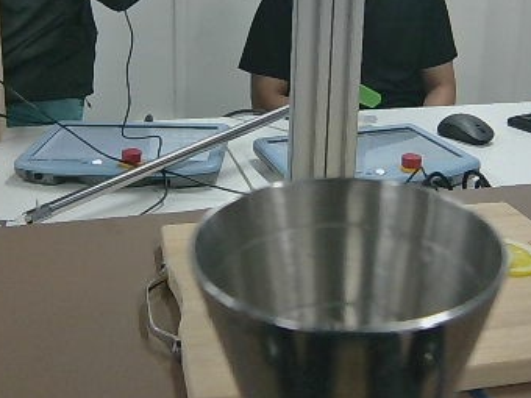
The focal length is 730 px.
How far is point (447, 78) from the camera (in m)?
1.827
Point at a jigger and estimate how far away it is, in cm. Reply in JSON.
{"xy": [349, 289], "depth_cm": 14.0}
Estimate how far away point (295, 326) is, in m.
0.092
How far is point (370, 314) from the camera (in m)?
0.141
